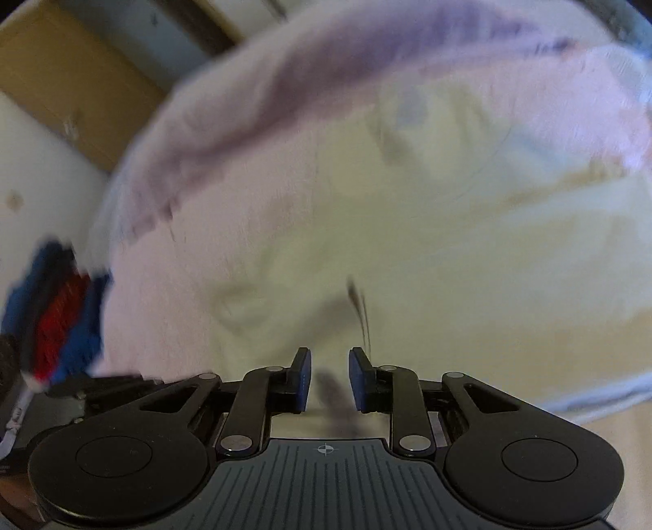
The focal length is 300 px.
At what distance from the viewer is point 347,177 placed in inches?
9.84

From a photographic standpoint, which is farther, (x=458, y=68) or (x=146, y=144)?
(x=146, y=144)

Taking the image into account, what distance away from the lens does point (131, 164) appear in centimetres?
50.9

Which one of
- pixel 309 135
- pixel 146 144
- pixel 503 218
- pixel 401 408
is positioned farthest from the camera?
pixel 146 144

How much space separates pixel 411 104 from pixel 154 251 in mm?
397

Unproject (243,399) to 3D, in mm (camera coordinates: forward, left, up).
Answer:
(75, 20, -30)

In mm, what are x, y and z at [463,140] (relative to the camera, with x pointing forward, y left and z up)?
(203, -112, 115)

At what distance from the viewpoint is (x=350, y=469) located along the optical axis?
0.170 ft

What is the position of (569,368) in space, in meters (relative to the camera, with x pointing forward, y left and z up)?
(0.108, -0.122, -0.040)

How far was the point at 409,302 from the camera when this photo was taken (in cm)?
17.5

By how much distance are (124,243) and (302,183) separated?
0.421 m

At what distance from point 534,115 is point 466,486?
26.7cm

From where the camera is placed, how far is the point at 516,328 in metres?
0.133

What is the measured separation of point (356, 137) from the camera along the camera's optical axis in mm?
270

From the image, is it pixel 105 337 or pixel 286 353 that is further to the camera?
pixel 105 337

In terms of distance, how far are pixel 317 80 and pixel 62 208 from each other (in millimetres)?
1654

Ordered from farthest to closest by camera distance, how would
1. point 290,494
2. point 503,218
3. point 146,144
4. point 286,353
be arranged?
point 146,144
point 286,353
point 503,218
point 290,494

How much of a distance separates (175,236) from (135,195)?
24.1 cm

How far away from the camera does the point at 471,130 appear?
0.663 ft

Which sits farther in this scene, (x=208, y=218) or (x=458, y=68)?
(x=208, y=218)

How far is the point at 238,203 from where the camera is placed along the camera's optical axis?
1.093ft

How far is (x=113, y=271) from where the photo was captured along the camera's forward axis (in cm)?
48.0

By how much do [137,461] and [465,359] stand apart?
0.148 m
